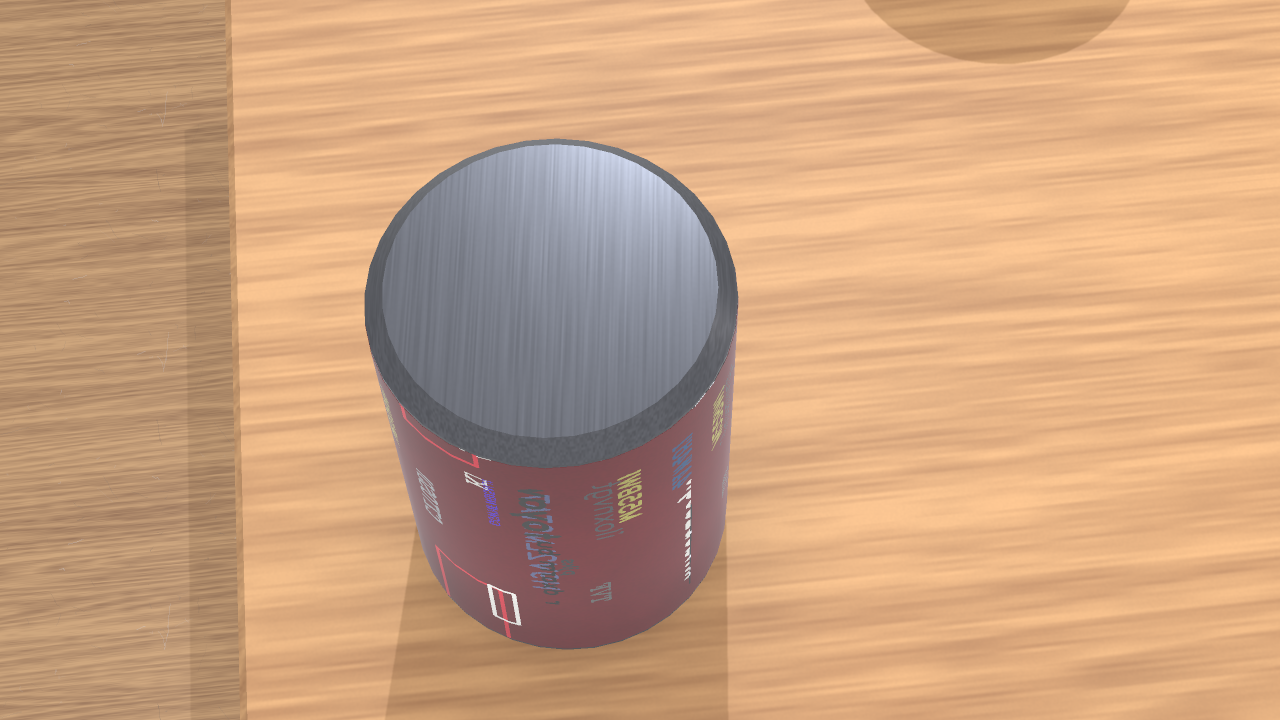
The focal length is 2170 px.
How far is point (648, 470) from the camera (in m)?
0.43
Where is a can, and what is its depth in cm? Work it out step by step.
Pixel: (559, 386)
Edges: (393, 437), (735, 347)
Size in pixels = √((735 − 393)² + (437 − 347)²) = 354 px
Physical size ≈ 7.3 cm
Depth = focal length × physical size / size in pixels = 2170 × 7.3 / 354 = 44.7 cm
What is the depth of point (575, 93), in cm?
57.8
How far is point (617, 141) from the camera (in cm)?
57.1
